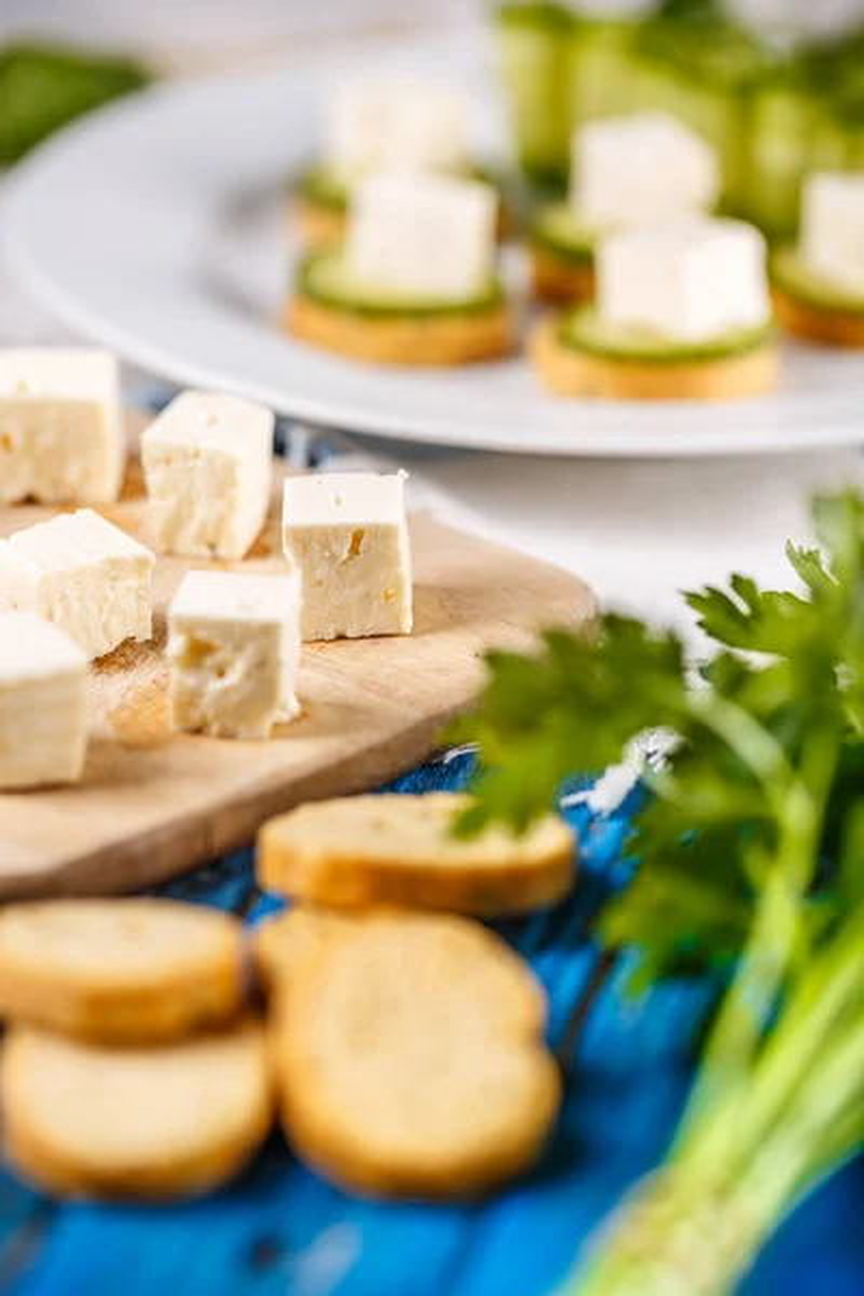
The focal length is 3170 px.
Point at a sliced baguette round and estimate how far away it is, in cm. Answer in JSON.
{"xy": [413, 858], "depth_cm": 39.8}
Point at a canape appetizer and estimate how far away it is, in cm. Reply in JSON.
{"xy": [668, 318], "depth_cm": 57.3}
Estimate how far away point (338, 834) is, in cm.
40.3
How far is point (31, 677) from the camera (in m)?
0.41
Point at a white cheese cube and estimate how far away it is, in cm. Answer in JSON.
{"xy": [348, 554], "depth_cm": 45.2}
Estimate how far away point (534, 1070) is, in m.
0.37
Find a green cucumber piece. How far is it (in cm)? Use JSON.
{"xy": [651, 342], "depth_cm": 57.4}
